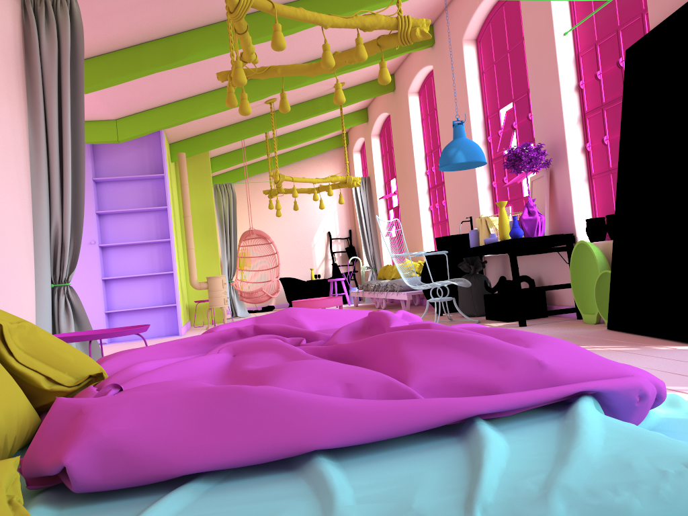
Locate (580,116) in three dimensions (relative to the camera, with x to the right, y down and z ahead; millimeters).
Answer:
(2274, -1424, 5722)

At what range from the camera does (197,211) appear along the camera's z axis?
10.8m

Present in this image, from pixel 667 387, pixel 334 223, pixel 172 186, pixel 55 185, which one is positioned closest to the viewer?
pixel 667 387

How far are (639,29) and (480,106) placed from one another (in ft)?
9.59

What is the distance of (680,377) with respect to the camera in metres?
2.78

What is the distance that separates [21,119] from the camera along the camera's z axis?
12.7 ft

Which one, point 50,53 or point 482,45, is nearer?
point 50,53

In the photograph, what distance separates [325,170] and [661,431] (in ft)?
42.8

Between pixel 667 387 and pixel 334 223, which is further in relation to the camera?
pixel 334 223

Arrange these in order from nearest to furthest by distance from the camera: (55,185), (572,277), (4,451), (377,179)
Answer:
(4,451) → (55,185) → (572,277) → (377,179)

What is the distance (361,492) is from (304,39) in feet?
23.0

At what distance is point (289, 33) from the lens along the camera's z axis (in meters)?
6.26

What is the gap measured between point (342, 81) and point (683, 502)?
9471 mm

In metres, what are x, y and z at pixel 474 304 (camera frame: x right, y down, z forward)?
(1.52, 0.45, 6.92)

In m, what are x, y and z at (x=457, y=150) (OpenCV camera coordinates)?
(1.21, -1.21, 6.33)

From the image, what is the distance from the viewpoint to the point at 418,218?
33.0ft

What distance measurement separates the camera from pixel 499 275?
23.9 ft

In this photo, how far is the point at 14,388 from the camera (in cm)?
155

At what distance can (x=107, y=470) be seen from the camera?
1.16 metres

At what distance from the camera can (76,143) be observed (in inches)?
163

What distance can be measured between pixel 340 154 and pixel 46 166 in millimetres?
11079

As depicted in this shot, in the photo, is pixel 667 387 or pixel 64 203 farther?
pixel 64 203

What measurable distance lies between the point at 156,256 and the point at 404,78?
16.5ft
